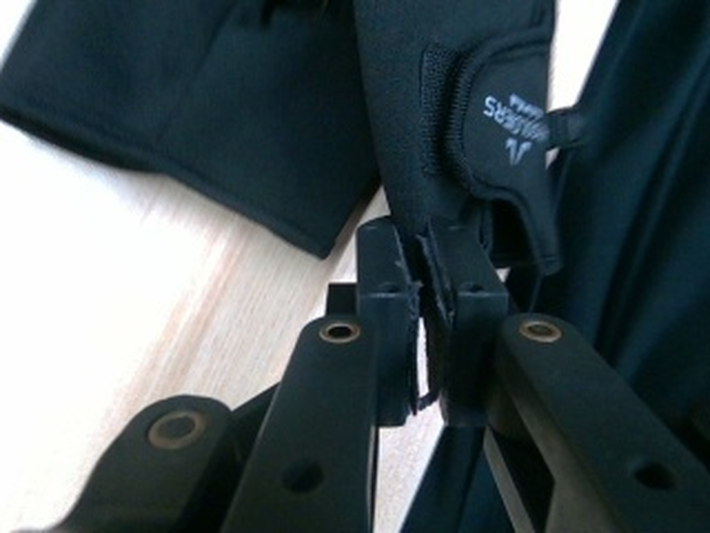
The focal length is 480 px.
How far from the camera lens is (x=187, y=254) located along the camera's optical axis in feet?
0.464

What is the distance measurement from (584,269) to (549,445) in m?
0.158

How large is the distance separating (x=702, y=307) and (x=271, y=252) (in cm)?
16.9

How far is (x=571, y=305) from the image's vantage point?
0.194 meters

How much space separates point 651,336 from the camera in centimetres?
18.9

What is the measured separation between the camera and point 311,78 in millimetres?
137

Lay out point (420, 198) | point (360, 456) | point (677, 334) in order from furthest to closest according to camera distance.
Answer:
point (677, 334)
point (420, 198)
point (360, 456)

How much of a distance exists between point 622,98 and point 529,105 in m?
0.093

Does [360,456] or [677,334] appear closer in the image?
[360,456]

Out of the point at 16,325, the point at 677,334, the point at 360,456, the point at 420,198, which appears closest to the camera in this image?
the point at 360,456

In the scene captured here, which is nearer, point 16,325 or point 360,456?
point 360,456

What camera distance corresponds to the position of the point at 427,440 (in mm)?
162

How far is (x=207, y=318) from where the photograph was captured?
0.143 metres

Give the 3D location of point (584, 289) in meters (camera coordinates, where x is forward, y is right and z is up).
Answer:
(0.197, 0.096, -0.010)

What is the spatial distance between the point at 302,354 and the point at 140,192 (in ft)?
0.296

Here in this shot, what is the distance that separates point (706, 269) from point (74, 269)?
0.224 metres

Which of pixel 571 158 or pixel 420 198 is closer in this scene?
pixel 420 198

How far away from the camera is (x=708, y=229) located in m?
0.187

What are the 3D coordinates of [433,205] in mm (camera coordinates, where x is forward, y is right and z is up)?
(120, 20, 15)

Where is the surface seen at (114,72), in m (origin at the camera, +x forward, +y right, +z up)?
(0.120, -0.059, 0.048)

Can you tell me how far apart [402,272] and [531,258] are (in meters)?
0.072

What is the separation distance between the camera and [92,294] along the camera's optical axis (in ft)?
0.445

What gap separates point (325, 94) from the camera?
138mm
